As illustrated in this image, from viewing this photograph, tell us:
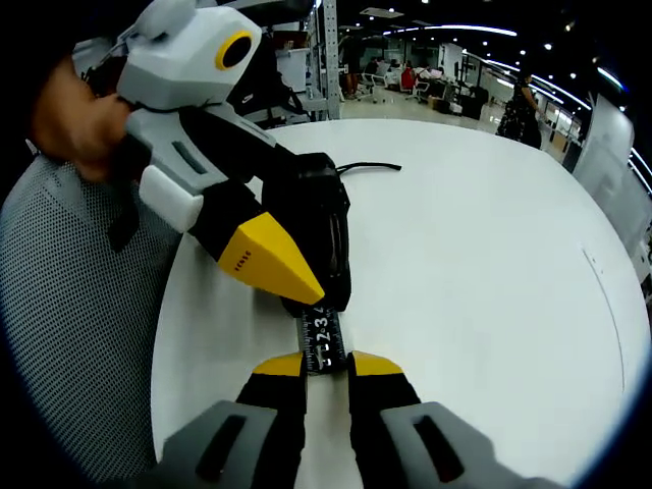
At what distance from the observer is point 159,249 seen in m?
0.182

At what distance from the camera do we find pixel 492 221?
19.9cm

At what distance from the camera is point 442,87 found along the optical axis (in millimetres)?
2912

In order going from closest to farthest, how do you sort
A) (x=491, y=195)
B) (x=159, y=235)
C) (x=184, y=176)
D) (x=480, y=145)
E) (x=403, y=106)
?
(x=184, y=176) < (x=159, y=235) < (x=491, y=195) < (x=480, y=145) < (x=403, y=106)

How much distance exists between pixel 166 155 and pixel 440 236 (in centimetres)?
21.5

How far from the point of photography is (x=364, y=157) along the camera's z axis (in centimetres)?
28.9

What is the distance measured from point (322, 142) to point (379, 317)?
0.303m

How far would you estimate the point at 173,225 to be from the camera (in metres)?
0.075

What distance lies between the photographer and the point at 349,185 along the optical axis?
0.791 ft

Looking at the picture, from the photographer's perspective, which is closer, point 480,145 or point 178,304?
point 178,304

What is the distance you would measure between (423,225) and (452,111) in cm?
429.3

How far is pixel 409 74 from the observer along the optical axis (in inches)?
126.95

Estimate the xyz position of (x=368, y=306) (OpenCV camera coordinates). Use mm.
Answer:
(28, 39, 147)

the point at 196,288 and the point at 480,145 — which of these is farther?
the point at 480,145

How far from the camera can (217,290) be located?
6.22 inches

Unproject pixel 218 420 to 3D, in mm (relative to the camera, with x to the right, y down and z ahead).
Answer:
(-35, 54, 46)

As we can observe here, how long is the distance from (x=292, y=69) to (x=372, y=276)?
1.136 metres

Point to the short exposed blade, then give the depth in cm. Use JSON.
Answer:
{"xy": [321, 334], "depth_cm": 11.8}
